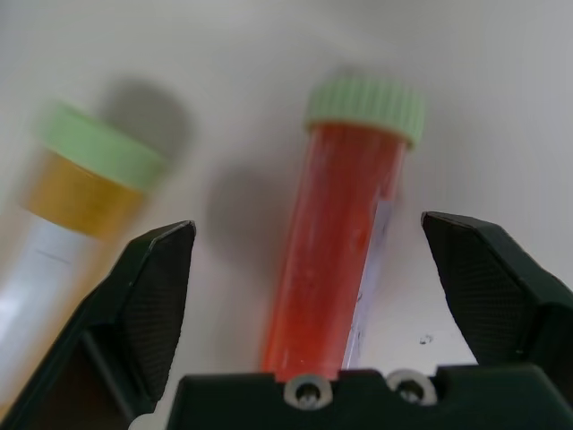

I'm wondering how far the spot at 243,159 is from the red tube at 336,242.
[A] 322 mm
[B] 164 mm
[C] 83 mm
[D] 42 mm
[D]
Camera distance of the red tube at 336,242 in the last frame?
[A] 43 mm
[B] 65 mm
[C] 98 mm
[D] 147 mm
[C]
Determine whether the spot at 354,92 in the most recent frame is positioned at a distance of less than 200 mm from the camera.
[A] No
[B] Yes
[B]
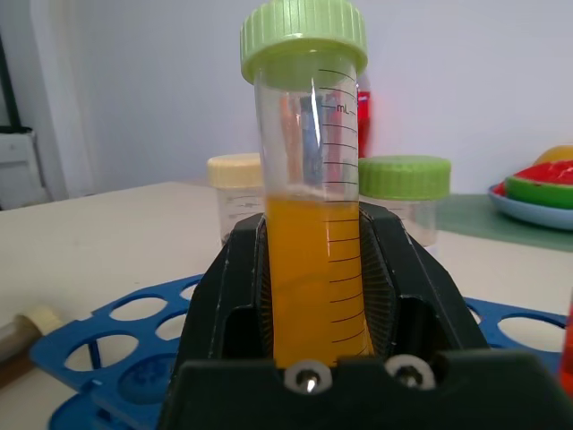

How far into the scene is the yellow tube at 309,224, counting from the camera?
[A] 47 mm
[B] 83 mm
[B]
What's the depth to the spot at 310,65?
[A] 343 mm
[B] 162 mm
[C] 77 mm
[C]
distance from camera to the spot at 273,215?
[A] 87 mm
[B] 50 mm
[A]
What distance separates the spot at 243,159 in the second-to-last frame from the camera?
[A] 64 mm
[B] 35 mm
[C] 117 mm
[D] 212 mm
[C]
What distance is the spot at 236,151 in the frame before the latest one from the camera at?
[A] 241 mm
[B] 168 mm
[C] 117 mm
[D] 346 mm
[C]
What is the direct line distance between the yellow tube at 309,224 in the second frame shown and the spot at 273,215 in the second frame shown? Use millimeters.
10 mm
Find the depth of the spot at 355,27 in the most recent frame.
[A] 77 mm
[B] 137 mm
[A]
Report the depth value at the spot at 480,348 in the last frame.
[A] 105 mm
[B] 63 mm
[B]
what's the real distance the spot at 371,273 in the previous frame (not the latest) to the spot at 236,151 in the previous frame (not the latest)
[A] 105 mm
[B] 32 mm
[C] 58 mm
[C]
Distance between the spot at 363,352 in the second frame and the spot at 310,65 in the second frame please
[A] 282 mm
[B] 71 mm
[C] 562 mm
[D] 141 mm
[B]
